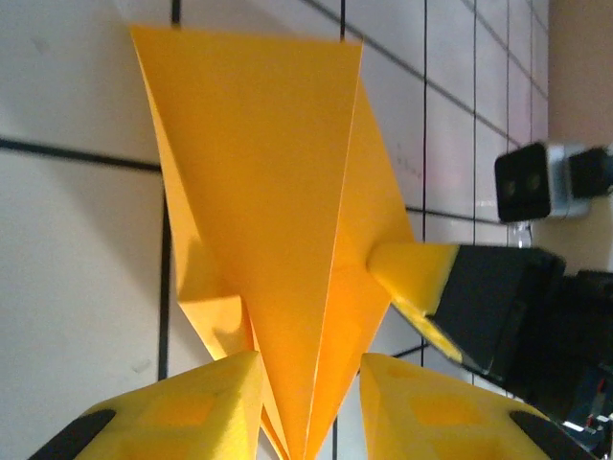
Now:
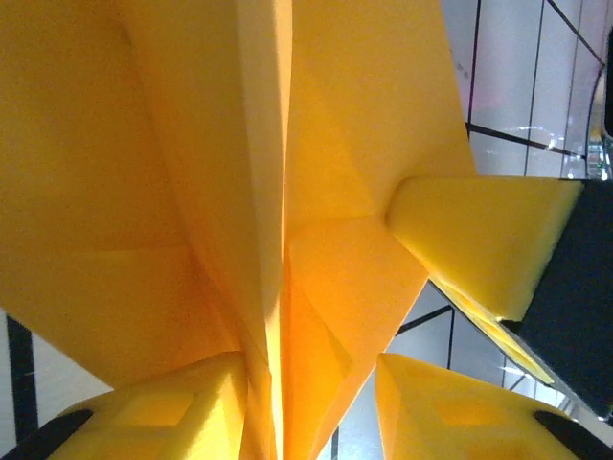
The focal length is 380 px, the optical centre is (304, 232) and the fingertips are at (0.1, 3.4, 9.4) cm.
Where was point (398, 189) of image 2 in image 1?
[372, 249]
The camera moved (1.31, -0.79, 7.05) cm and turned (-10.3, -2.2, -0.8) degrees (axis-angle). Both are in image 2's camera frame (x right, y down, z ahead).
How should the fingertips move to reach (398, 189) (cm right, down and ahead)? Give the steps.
Same point in image 1: (372, 249)
Lens distortion: small
With the camera's turn undone = (372, 249) rotated by (10.3, 2.2, 0.8) degrees = (388, 181)
Parallax in x = 388 − 398 = -10 px
Pixels from centre = 388 − 304 = 84 px
Depth = (focal length × move right − pixels from centre × move ahead) / parallax = (380 × 1.31 − 84 × 7.05) / (-10) = (497.8 − 592.2) / (-10) = -94.4 / (-10) = 9.4 cm
Right of the camera = (x − centre x) × depth / focal length = (398 − 304) × 9.4 / 380 = 2.3 cm
Down from the camera = (y − centre y) × depth / focal length = (189 − 232) × 9.4 / 380 = -1.1 cm
Offset = (right, down, depth) − fingertips = (2.3, -1.1, 9.4) − (0.1, 3.4, 9.4) = (2.2, -4.5, 0.0) cm
Between the fingers? no
